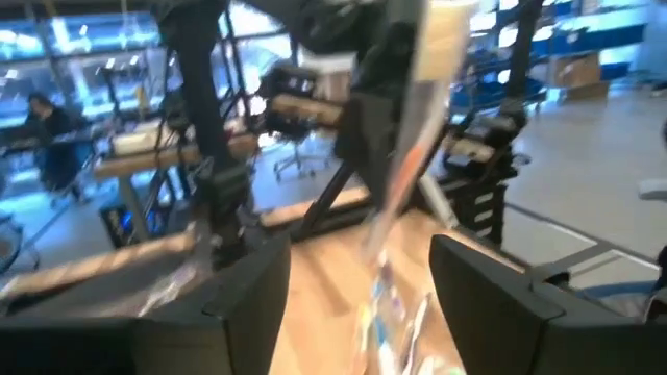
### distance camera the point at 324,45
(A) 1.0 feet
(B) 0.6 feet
(A) 1.0 feet

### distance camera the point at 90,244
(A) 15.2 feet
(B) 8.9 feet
(B) 8.9 feet

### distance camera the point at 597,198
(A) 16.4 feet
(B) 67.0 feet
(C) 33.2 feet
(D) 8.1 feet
(D) 8.1 feet

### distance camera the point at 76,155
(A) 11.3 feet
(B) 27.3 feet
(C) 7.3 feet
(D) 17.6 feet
(A) 11.3 feet

